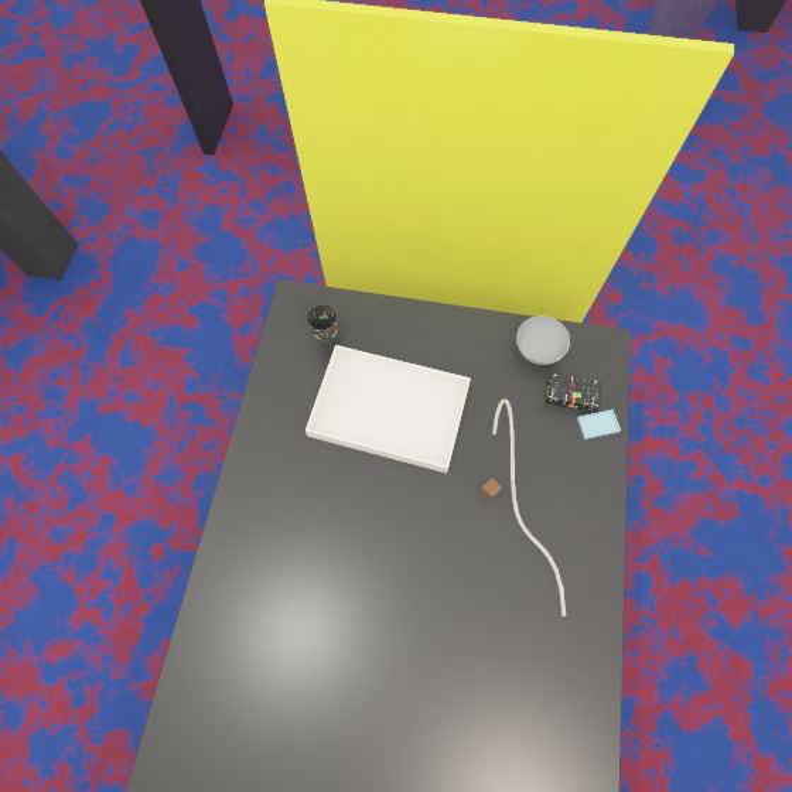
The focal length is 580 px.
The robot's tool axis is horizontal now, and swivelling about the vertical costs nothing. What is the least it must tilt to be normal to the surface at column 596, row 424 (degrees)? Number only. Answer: 89
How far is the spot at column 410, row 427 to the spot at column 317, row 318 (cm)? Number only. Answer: 27
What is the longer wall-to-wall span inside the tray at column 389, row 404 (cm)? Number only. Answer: 25
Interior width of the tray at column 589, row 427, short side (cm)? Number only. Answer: 4
